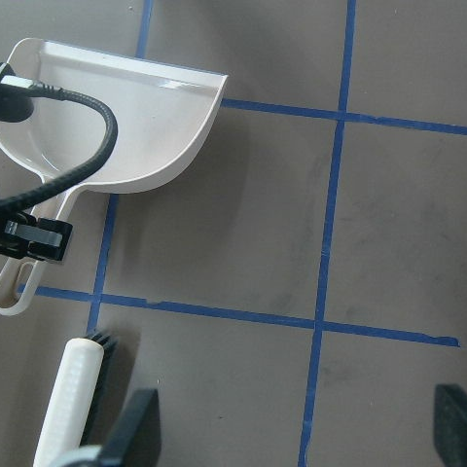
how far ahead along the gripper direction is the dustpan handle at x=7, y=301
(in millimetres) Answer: Looking down the gripper's axis, the fingertips are behind the dustpan handle at x=7, y=301 by 233 millimetres.
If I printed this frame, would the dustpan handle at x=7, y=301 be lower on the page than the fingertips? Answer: No.
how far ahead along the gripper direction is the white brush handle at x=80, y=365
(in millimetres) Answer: Looking down the gripper's axis, the fingertips are behind the white brush handle at x=80, y=365 by 265 millimetres.
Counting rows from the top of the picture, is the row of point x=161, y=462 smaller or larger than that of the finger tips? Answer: The row number is larger for point x=161, y=462.
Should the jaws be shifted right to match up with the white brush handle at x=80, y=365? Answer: No.
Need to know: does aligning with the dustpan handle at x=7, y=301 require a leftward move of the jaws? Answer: Yes.
